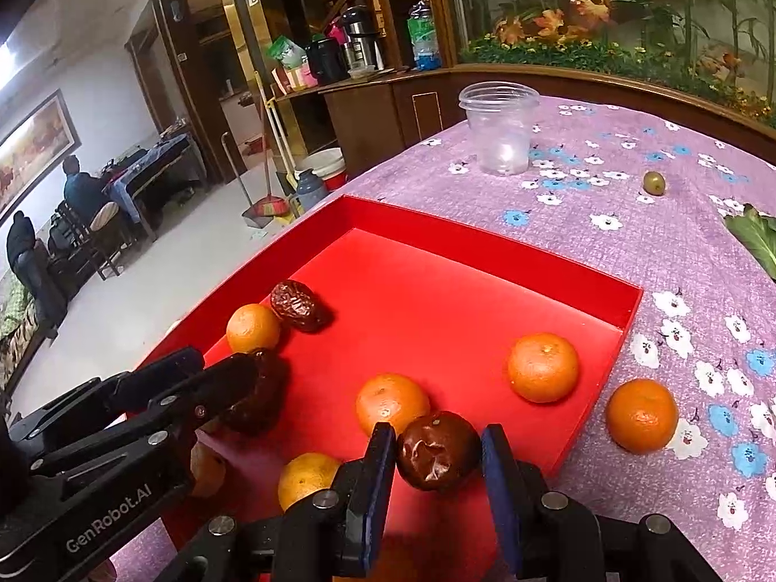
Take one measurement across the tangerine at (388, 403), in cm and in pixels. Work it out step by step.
Actual span ≈ 3.0 cm
Opposite edges: (360, 425), (415, 383)
Apparent span = sqrt((415 - 360)^2 + (425 - 383)^2) = 69 px
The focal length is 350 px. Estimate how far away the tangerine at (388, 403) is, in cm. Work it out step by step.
Distance from the camera = focal length * actual span / apparent span = 350 * 3.0 / 69 = 15.2 cm
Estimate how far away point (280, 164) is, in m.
1.821
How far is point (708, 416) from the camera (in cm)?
13.7
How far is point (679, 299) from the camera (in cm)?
18.6
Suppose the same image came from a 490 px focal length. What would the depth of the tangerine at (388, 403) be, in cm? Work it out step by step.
Distance from the camera = focal length * actual span / apparent span = 490 * 3.0 / 69 = 21.3 cm
